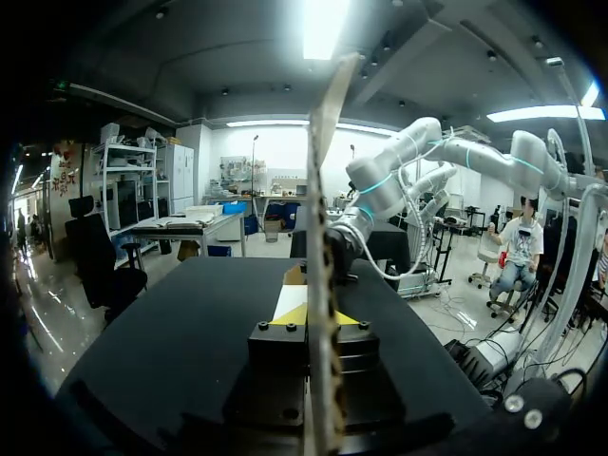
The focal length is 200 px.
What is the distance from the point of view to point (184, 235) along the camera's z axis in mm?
1169

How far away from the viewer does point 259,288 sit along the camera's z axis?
1.657 feet

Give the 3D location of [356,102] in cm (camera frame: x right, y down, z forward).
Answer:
(94.9, -288.1, 358.0)

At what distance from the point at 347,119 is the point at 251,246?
3.387 meters

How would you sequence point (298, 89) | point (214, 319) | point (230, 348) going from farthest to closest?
point (298, 89)
point (214, 319)
point (230, 348)

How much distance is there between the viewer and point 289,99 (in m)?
3.727

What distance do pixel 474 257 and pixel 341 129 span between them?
4.098 meters

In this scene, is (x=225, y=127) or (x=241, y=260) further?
(x=225, y=127)

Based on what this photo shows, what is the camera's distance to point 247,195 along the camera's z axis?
14.120 feet

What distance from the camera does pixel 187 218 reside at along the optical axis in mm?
1334

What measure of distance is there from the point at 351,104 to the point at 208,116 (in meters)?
3.326

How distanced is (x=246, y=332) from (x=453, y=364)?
389 millimetres

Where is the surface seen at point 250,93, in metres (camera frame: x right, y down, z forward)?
(-1.432, -3.233, 3.579)

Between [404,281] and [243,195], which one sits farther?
[243,195]

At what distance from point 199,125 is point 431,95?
5.174 m

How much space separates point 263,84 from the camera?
329.9 centimetres

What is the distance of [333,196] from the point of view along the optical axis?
4683 millimetres

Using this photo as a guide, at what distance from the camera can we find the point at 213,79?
274.7 cm

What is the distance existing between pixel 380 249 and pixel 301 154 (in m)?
3.943

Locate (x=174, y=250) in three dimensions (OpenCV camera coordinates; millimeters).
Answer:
(-2295, 257, 2735)

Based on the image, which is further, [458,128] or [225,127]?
[225,127]

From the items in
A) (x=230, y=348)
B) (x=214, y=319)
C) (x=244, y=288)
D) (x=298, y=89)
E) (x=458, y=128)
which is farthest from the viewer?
(x=298, y=89)

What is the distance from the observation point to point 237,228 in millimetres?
3687
